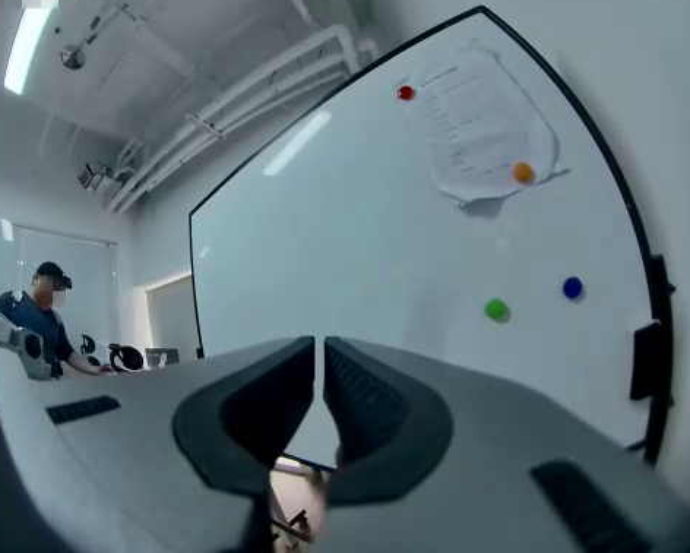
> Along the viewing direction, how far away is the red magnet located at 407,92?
Somewhere near 33.8 centimeters.
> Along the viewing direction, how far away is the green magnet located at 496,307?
Somewhere near 31.2 centimeters.
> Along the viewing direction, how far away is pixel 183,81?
Somewhere near 130.7 centimeters.
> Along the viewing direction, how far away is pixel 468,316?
Somewhere near 33.2 centimeters.
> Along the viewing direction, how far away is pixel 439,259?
Somewhere near 34.9 centimeters.
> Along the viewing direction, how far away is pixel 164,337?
Somewhere near 206.3 centimeters.
